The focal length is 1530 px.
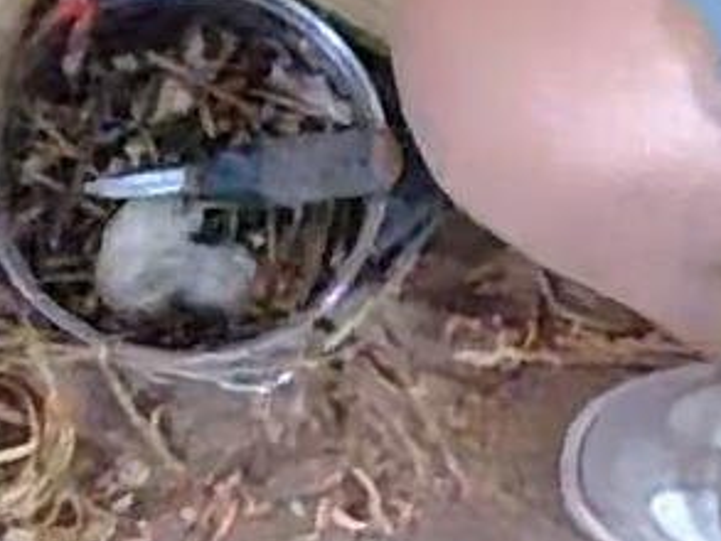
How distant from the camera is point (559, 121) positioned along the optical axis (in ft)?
1.130

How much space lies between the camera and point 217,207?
67.0 cm

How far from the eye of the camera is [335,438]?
679 millimetres

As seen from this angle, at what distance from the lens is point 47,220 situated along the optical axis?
0.681 m

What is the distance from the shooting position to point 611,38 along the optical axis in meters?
0.333

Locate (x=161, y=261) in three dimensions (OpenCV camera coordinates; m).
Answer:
(-0.087, -0.004, 0.664)

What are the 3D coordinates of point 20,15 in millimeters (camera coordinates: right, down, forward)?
(-143, -107, 636)

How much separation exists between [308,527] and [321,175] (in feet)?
0.507

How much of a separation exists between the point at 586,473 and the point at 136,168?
237mm

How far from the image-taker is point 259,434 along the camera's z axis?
680 millimetres

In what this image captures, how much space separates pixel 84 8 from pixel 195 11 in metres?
0.059

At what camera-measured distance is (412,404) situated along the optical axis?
684mm

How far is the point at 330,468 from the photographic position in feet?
2.207

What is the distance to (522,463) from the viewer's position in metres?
0.679

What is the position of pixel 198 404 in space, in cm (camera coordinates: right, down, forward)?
(-7.3, 6.0, 68.2)
